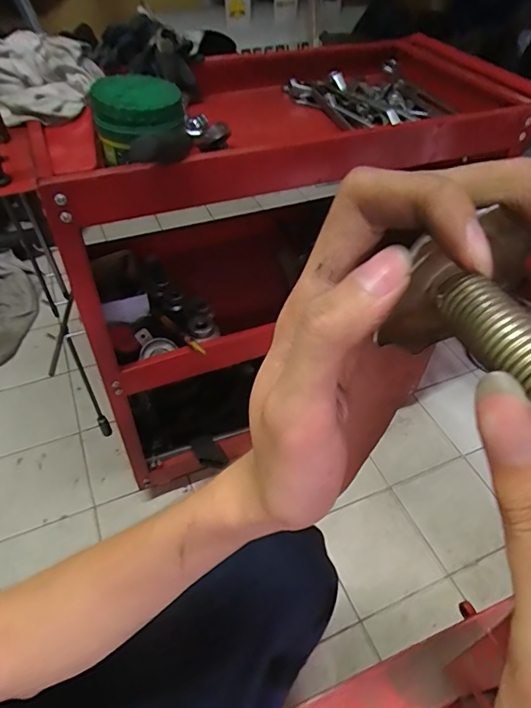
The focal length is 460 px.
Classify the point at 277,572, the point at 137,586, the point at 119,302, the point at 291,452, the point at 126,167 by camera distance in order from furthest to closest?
the point at 119,302 > the point at 126,167 > the point at 277,572 > the point at 137,586 > the point at 291,452

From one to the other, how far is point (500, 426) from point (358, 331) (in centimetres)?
4.0

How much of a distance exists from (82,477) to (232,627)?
796mm

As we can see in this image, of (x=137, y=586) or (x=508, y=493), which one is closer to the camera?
(x=508, y=493)

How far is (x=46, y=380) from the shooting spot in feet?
4.037

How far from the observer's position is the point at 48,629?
273 mm

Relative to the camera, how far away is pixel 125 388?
0.709 meters

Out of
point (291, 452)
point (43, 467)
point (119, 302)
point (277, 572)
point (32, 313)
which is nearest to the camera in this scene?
point (291, 452)

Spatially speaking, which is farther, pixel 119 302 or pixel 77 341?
pixel 77 341

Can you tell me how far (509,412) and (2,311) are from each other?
153.9 centimetres

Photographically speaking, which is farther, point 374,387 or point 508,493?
point 374,387

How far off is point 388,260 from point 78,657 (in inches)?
11.72

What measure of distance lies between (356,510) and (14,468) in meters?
0.774

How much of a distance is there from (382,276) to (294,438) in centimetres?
5.3

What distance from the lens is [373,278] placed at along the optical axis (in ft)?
0.419

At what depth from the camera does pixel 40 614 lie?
10.86 inches

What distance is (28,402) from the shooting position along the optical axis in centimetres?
125.8

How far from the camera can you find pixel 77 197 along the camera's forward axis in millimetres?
484

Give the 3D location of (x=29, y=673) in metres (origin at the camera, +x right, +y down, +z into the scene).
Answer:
(-0.145, 0.196, 0.282)

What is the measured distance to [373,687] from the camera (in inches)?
13.50

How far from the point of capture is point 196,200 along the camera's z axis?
1.750 ft

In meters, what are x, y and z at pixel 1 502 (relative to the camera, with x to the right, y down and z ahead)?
(-0.583, 0.328, 1.017)

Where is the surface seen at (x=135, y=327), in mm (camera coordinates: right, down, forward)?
(-222, -45, 783)
